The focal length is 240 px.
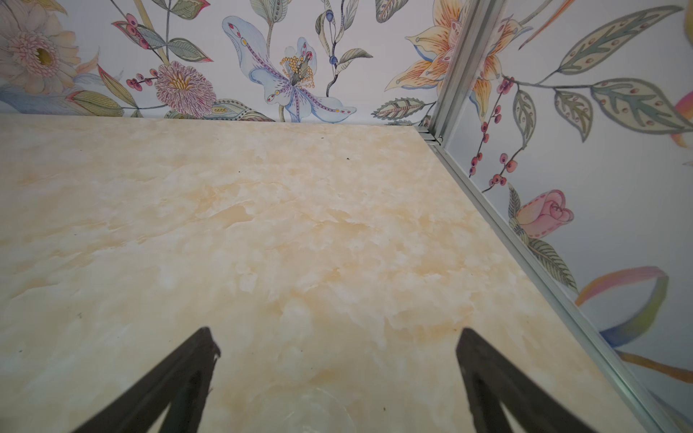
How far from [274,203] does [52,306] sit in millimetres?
190

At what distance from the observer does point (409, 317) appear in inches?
8.02

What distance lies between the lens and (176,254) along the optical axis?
0.23 metres

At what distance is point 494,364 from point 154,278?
244 millimetres

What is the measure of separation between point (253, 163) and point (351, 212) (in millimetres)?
159

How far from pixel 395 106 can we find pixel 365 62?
0.10 metres

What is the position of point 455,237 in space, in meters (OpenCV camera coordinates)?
(0.133, 0.030, 0.278)

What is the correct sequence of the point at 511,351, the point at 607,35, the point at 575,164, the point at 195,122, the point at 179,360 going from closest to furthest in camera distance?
the point at 179,360 < the point at 511,351 < the point at 607,35 < the point at 575,164 < the point at 195,122

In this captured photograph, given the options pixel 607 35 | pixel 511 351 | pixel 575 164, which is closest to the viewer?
pixel 511 351

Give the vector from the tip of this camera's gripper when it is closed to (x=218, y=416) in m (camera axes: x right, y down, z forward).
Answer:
(-0.074, 0.066, 0.051)

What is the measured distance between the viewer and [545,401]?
6.2 centimetres

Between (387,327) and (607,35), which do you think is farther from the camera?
(607,35)

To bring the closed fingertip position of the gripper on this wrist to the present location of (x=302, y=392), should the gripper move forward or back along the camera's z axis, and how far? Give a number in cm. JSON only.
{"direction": "forward", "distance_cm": 6.4}

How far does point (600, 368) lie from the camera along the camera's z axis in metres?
0.19

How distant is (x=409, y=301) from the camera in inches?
8.43

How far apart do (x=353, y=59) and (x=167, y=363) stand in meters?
0.44

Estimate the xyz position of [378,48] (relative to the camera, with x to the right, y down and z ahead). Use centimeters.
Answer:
(6.6, -24.8, 40.2)

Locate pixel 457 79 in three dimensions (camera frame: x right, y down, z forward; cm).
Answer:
(20.7, -21.1, 42.3)

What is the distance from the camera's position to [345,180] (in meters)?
0.34

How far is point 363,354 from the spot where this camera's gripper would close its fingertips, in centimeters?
9.9

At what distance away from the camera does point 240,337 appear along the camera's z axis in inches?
7.07

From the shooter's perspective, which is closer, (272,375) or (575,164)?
(272,375)

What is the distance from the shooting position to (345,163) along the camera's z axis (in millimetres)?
370

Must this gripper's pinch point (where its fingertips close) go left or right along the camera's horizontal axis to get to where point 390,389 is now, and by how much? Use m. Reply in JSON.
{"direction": "right", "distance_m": 0.034}

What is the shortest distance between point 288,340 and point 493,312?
179 mm

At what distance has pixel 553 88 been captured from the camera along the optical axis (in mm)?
302

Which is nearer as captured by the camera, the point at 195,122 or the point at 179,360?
the point at 179,360
